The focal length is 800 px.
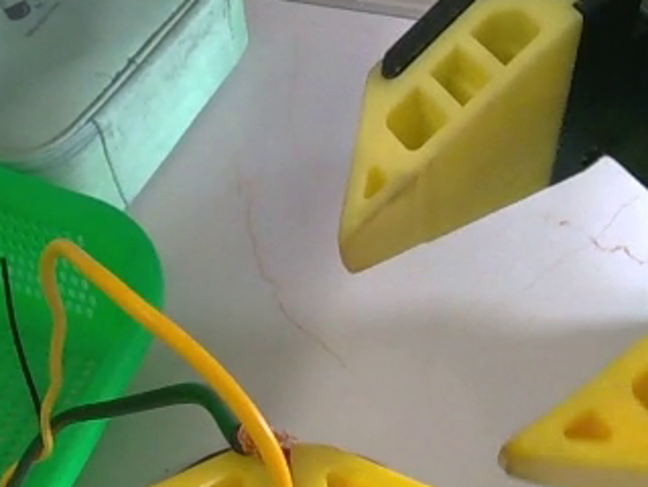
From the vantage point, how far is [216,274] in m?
0.51

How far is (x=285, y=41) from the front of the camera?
634mm

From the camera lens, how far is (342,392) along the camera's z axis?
0.46m

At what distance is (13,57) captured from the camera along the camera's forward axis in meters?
0.50

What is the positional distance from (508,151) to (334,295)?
1.087 ft

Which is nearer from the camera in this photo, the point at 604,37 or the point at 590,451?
the point at 590,451

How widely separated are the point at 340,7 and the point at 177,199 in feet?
0.80

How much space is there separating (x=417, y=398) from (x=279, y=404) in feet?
0.25

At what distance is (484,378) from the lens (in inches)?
18.31

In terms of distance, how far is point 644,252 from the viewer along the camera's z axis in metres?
0.51

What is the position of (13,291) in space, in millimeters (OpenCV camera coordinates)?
(-189, 29, 477)

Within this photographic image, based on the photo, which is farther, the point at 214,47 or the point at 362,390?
the point at 214,47

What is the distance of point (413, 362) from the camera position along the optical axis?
471mm

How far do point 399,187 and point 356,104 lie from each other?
448mm

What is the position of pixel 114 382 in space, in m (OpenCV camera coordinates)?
(-0.095, 0.063, 0.362)

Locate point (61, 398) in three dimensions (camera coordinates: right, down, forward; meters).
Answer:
(-0.150, 0.088, 0.453)

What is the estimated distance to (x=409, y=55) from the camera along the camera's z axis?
0.16 m

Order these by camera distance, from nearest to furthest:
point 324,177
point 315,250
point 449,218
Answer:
point 449,218 < point 315,250 < point 324,177

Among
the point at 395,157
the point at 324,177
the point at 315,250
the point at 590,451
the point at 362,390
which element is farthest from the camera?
the point at 324,177

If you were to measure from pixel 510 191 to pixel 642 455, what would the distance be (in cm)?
7.5

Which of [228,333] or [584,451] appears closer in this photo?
[584,451]

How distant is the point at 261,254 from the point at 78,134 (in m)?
0.14

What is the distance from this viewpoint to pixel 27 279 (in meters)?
0.47
